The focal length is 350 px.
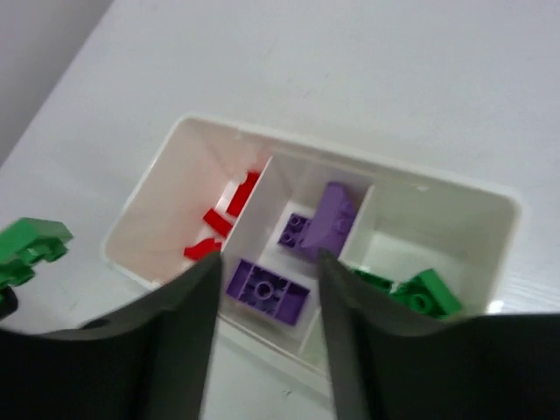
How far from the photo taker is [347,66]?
0.377m

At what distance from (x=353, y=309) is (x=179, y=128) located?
256 mm

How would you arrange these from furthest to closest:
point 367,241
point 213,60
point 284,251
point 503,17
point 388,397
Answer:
point 213,60
point 503,17
point 284,251
point 367,241
point 388,397

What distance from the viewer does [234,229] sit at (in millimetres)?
261

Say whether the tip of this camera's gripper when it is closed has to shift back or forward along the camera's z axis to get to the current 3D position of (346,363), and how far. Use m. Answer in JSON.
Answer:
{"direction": "back", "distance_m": 0.064}

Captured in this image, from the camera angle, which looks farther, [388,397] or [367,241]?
[367,241]

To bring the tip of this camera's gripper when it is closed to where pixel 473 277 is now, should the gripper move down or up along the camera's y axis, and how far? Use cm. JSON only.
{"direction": "down", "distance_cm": 2.4}

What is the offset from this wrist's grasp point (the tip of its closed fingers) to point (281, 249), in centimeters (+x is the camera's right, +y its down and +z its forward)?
(0.5, 1.4, 16.3)

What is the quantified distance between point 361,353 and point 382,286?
0.196m

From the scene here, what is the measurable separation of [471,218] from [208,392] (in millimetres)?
245

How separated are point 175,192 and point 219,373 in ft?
0.527

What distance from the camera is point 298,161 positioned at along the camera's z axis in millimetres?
266

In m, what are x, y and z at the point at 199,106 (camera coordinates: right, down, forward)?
(-0.102, -0.131, 0.427)

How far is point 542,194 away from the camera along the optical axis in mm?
266

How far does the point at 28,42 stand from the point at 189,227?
1.685 ft

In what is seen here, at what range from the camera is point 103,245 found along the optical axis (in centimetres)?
26.5

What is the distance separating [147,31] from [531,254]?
0.578m

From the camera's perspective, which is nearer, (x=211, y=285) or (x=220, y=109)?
(x=211, y=285)

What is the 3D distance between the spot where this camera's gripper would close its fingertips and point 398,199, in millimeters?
135

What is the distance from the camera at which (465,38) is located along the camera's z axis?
343 millimetres

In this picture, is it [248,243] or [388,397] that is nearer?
[388,397]

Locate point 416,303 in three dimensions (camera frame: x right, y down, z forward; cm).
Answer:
(9.0, 6.0, 23.0)

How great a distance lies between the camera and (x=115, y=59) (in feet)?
1.740

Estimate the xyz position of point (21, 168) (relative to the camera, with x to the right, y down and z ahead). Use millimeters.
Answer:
(-378, -64, 496)

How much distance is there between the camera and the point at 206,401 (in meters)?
0.287

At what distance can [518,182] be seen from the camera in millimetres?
274

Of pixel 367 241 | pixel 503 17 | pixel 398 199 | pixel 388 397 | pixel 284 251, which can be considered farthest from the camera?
pixel 503 17
